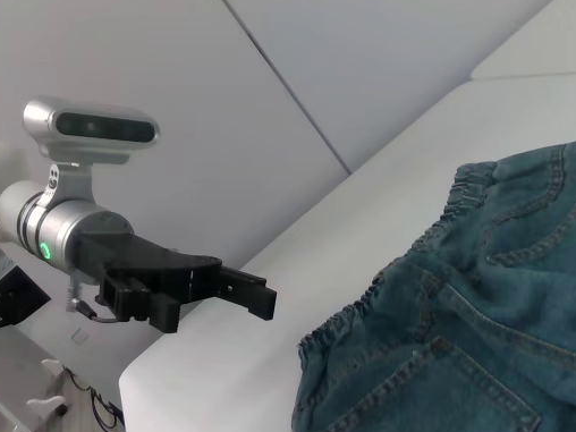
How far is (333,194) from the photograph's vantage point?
89.4 cm

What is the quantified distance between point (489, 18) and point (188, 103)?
420 millimetres

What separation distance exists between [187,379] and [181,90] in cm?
34.0

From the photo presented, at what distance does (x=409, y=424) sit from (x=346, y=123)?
0.537 metres

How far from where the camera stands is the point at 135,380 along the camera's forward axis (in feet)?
2.663

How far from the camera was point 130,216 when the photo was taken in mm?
853

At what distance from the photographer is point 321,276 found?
713 millimetres

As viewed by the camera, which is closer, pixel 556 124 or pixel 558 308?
pixel 558 308

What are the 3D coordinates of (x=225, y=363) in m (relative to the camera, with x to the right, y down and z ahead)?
(-0.064, 0.149, 0.692)

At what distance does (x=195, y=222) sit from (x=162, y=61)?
204mm

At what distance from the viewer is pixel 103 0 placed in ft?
2.546

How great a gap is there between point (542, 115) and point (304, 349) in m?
0.337

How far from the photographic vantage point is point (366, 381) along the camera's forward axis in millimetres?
493

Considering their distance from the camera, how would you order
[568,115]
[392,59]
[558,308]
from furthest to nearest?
[392,59] > [568,115] > [558,308]

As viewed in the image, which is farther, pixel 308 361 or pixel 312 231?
pixel 312 231

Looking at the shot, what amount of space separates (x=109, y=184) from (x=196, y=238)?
131 millimetres

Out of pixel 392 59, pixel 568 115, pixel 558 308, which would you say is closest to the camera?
pixel 558 308

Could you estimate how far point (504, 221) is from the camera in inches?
21.64

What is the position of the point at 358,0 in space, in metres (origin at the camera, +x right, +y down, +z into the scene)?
(0.089, -0.269, 0.866)

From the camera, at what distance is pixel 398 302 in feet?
1.771

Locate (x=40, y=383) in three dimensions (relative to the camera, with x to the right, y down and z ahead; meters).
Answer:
(-1.122, 0.762, 3.142)

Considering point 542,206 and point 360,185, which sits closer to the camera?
point 542,206

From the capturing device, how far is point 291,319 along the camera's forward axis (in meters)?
0.676
